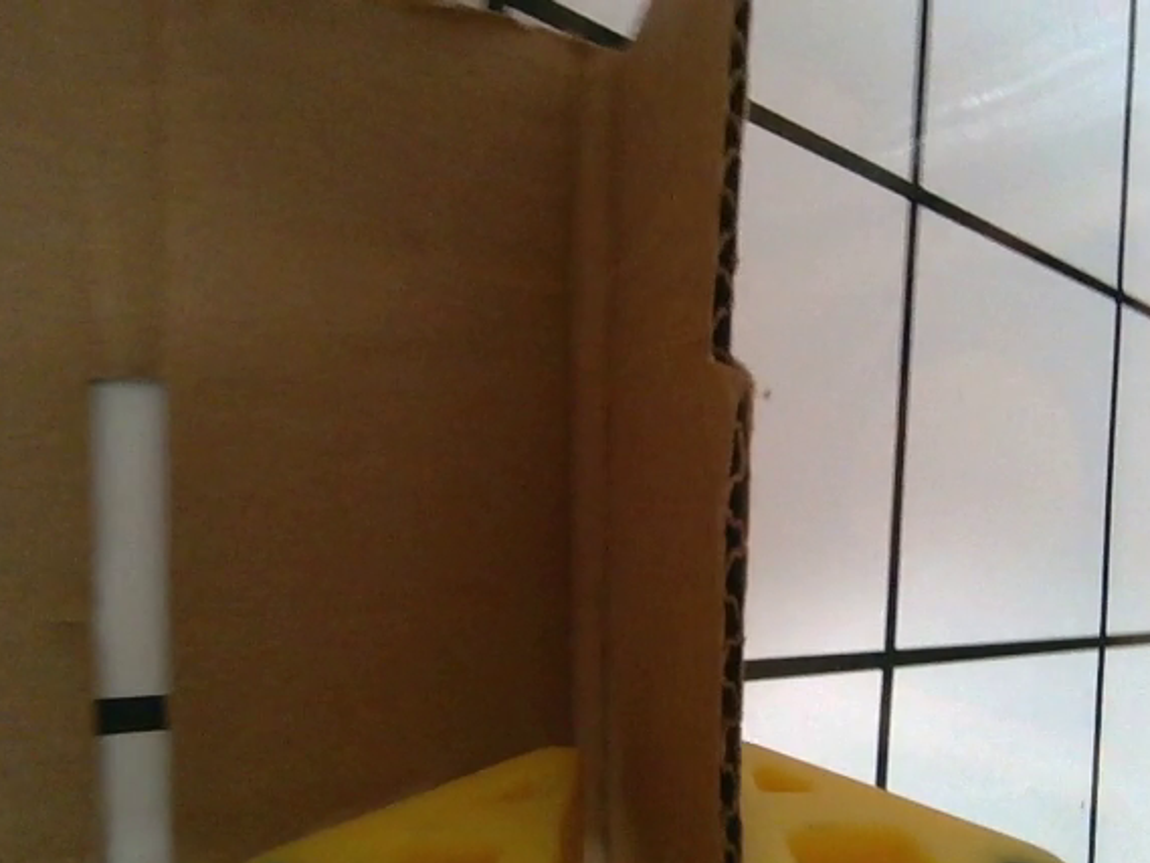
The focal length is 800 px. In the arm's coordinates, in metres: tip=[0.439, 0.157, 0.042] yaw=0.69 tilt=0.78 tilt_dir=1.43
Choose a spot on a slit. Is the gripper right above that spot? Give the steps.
Slit: pixel (130, 627)
Where the gripper would land: (528, 736)
Offset right in the image ≈ -0.050 m
Offset up in the image ≈ 0.020 m
Image right, in the arm's axes = (cos(yaw), sin(yaw)) = (cos(0.69), sin(0.69)) = (0.771, 0.637)
Image up, in the arm's axes = (-sin(yaw), cos(yaw)) = (-0.637, 0.771)
Move = offset right × image right + offset up × image up = -0.050 × (0.771, 0.637) + 0.020 × (-0.637, 0.771) = (-0.051, -0.016) m
Target = tip + move = (0.439, 0.157) + (-0.051, -0.016) = (0.388, 0.141) m
Distance to move = √((-0.051)² + (-0.016)²) = 0.053 m
Lined up (within 0.02 m)? 0.053 ≥ 0.02, so no
